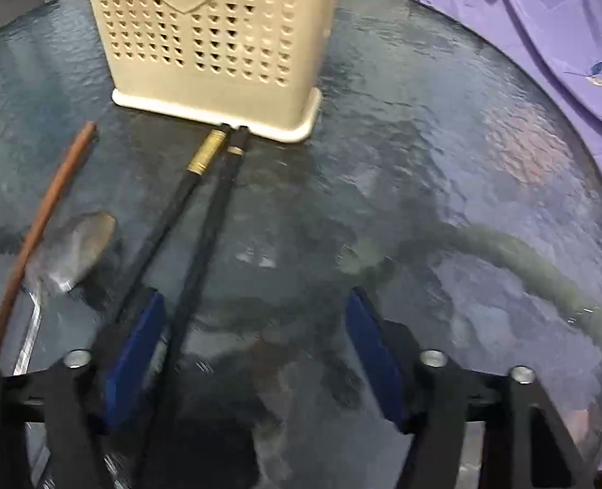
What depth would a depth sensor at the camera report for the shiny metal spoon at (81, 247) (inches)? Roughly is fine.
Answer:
Roughly 5 in.
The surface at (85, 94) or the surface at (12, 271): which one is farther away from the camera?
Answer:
The surface at (85, 94), it's more distant.
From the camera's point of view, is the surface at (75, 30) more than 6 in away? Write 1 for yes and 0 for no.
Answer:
1
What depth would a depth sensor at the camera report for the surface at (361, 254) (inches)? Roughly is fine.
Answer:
Around 6 in.
